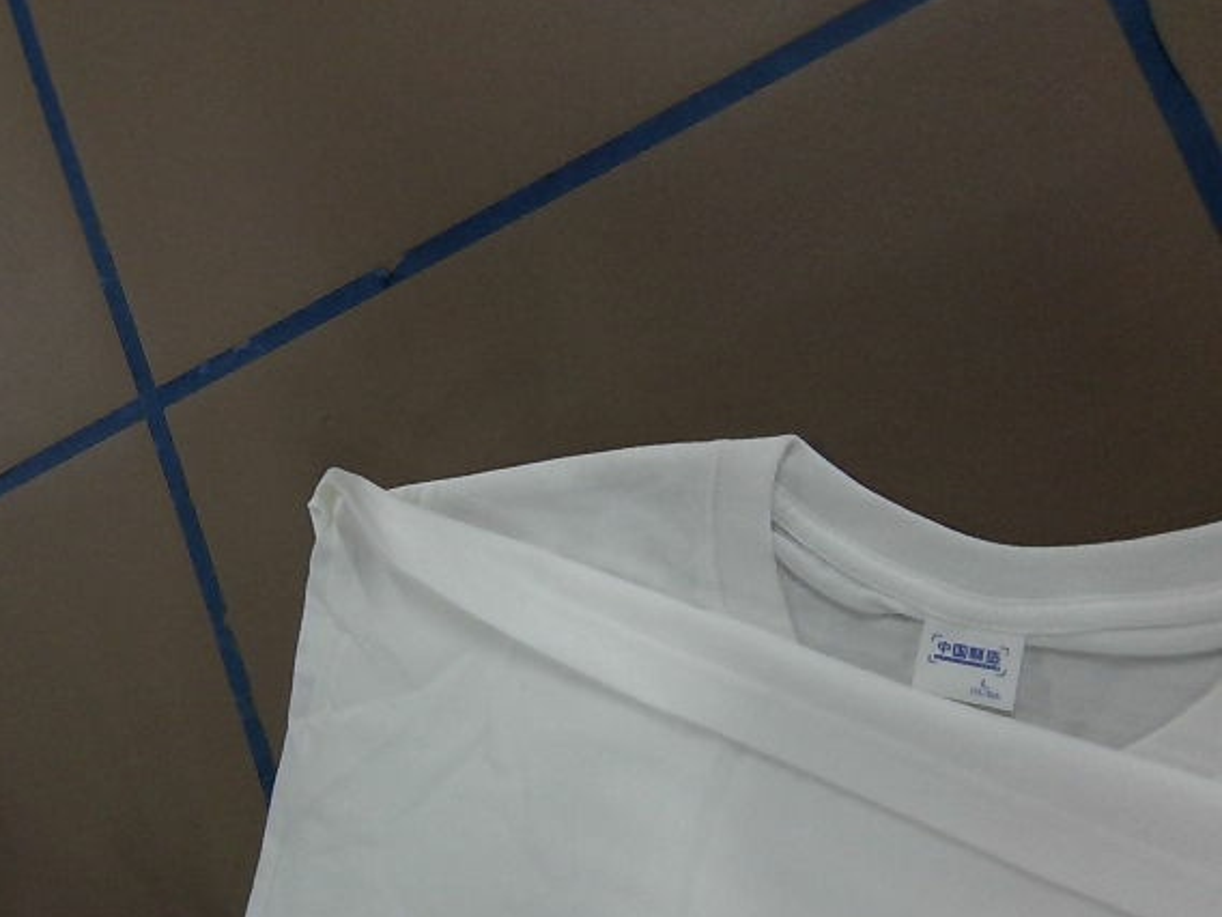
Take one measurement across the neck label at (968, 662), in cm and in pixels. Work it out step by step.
True span ≈ 2.4 cm
Edge pixels: (961, 700), (975, 629)
Span in the image = √((975 − 961)² + (700 − 629)²) = 72 px
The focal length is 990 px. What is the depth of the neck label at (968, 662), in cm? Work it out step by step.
Distance = focal length × true span ÷ span in the image = 990 × 2.4 ÷ 72 = 33.0 cm
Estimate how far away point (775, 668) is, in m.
0.34
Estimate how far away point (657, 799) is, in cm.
35.6
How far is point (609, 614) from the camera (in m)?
0.36
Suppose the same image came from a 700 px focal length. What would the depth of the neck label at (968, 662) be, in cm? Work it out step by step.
Distance = focal length × true span ÷ span in the image = 700 × 2.4 ÷ 72 = 23.3 cm
